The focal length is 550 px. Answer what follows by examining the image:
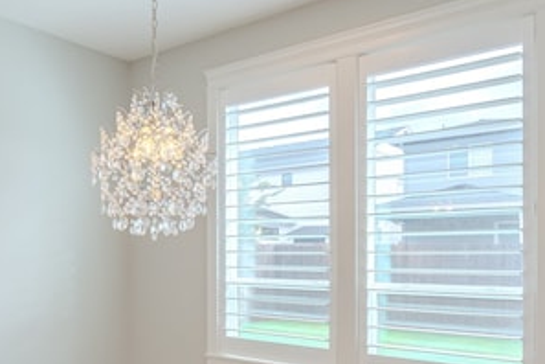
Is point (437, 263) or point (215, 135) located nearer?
point (437, 263)

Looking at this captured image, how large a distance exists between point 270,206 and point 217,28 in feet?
4.27

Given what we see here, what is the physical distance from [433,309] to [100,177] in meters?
1.85

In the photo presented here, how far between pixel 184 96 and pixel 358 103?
56.1 inches

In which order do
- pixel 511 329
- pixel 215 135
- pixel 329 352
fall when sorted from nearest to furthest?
pixel 511 329 → pixel 329 352 → pixel 215 135

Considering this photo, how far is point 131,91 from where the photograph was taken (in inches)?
179

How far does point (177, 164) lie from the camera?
2.15m

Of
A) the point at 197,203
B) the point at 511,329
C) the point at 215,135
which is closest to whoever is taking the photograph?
the point at 197,203

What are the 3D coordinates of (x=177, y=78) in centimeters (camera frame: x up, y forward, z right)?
(76, 423, -73)

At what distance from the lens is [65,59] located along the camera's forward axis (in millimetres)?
4054

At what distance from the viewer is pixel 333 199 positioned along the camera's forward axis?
3.36 metres

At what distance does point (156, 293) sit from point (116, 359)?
0.64 meters

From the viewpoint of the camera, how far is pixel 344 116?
3.39 m

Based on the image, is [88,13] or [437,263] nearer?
[437,263]

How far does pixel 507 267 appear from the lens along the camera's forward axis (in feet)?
9.18

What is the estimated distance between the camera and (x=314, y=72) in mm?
3558

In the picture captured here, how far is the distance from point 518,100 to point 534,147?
25cm

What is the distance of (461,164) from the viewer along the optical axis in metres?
2.97

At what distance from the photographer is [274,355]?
3.51m

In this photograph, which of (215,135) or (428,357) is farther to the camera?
(215,135)

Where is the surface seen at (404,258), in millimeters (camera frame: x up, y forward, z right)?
(-429, 3085, 710)

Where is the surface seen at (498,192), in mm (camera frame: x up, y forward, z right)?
(-68, 2870, 1094)

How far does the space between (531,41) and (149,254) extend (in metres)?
2.85
